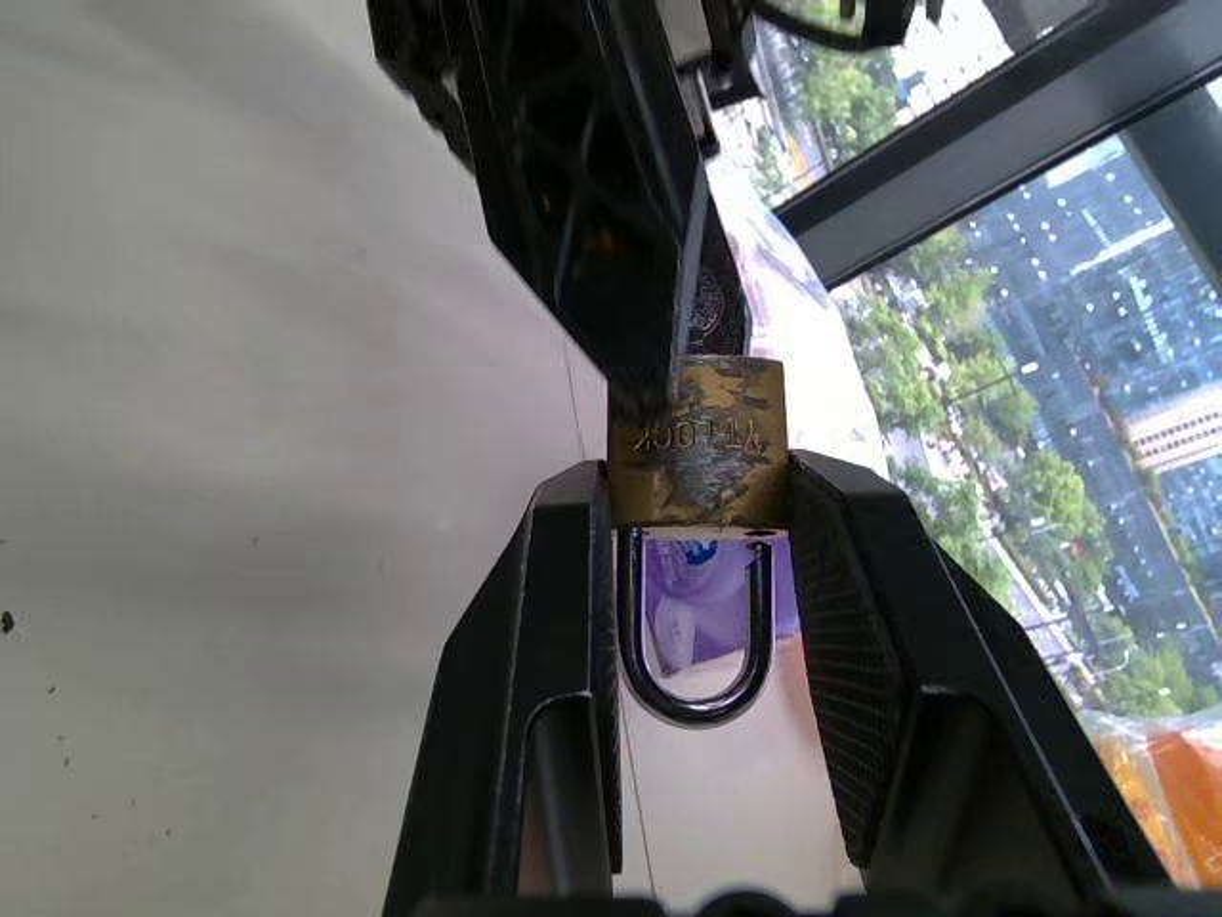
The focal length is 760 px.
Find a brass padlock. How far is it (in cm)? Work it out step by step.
Position in the image: (701, 472)
Endpoints: (610, 447), (785, 447)
Size in pixels = 785 - 610 = 175 px
Physical size: about 2.3 cm
Distance from the camera = focal length * physical size / size in pixels = 760 * 2.3 / 175 = 10.0 cm
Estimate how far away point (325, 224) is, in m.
0.273
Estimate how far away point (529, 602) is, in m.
0.069
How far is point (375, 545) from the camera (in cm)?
22.4
